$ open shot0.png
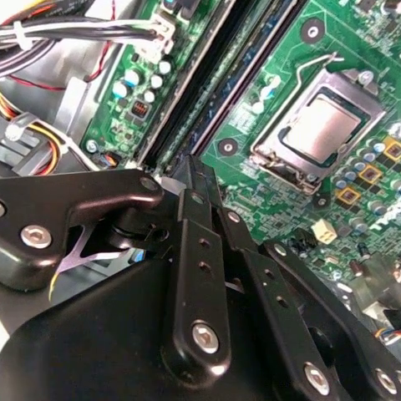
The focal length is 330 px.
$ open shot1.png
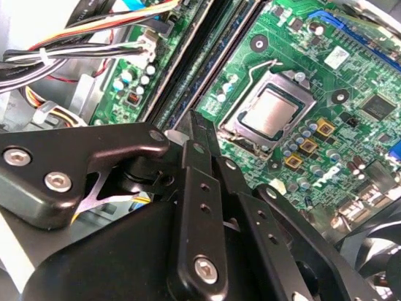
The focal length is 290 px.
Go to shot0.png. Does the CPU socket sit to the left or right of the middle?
right
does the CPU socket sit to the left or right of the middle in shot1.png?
right
